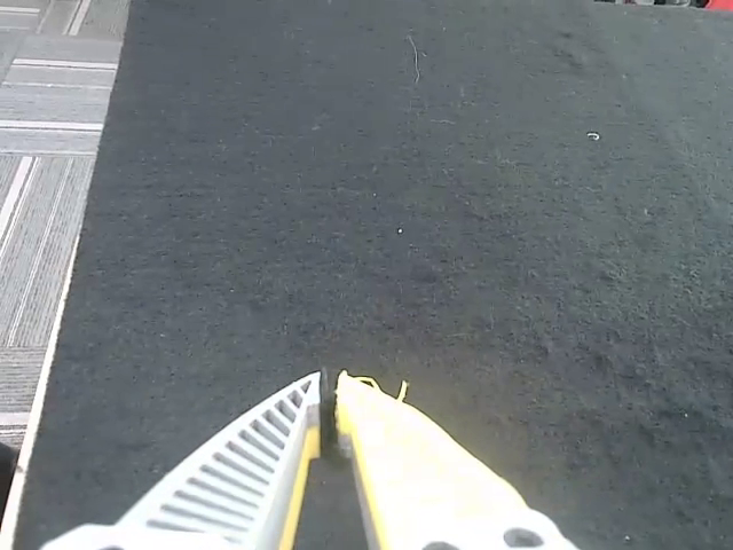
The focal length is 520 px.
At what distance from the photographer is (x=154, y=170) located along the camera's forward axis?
0.210 meters

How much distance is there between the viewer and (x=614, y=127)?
26.4 cm

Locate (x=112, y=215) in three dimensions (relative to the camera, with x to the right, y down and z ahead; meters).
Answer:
(-0.090, -0.020, 0.197)

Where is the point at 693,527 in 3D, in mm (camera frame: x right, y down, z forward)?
(110, 84, 167)

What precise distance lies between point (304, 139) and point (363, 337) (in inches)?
3.82

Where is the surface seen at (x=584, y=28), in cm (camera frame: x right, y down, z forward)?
(13.7, -14.2, 30.9)

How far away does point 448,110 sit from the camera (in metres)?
0.254

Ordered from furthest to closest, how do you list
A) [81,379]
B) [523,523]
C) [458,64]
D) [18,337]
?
[18,337] > [458,64] > [81,379] > [523,523]

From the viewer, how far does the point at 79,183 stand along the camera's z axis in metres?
1.054

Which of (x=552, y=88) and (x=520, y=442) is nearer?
(x=520, y=442)

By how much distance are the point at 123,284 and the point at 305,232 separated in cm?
6.9

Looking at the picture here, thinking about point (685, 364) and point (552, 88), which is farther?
point (552, 88)

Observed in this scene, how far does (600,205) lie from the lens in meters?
0.235

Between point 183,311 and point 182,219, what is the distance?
0.129ft

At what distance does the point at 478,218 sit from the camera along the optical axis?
0.221 m

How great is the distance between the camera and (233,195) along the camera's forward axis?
0.687ft

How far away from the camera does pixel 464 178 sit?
23.2cm

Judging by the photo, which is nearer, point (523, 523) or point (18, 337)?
point (523, 523)

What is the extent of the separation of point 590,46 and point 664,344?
7.31 inches

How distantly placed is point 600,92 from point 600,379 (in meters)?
0.166

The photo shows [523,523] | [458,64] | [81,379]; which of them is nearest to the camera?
[523,523]

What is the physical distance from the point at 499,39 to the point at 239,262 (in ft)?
0.660

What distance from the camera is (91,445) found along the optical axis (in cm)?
15.4
